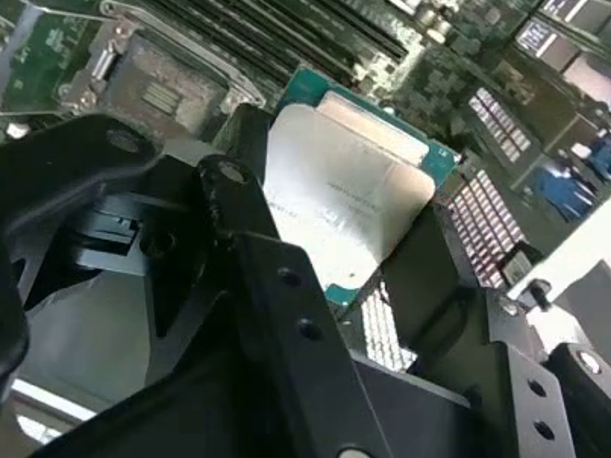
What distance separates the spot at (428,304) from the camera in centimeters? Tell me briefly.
That's 13.2 cm.
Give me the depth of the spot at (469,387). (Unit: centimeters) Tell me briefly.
I'd estimate 10.0 cm.
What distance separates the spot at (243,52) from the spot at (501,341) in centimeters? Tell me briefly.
Close to 26.5 cm.
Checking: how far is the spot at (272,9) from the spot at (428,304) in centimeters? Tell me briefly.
Approximately 23.6 cm.
